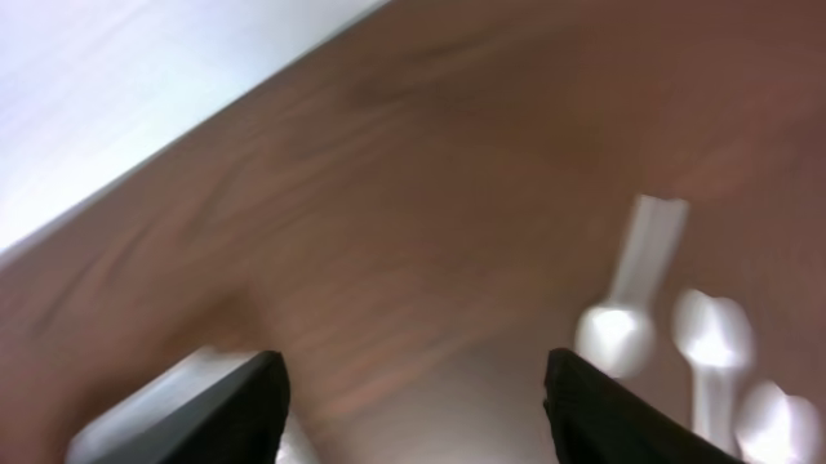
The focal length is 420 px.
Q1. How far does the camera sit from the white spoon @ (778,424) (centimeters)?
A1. It's about 33 centimeters away.

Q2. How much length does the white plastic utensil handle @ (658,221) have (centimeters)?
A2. Approximately 10 centimeters.

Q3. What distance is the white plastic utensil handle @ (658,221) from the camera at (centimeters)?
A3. Roughly 37 centimeters from the viewpoint.

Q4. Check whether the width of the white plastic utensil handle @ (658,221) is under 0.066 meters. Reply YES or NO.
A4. YES

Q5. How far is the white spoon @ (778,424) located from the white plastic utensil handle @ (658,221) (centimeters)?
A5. Around 18 centimeters, point to point.

